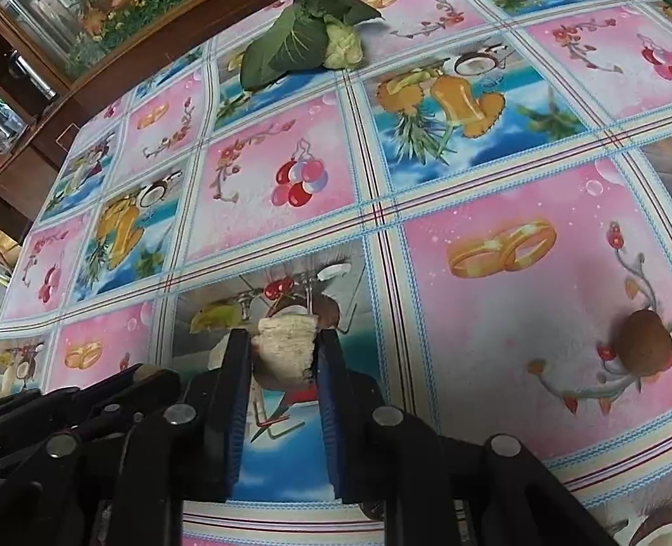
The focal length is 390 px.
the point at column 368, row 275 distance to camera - 18.9 cm
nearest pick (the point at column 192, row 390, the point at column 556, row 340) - the point at column 192, row 390
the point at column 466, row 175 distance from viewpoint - 19.5 cm
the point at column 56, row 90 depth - 101.1 cm
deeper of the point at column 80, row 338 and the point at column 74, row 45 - the point at column 74, row 45
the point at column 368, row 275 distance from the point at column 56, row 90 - 144.6 cm
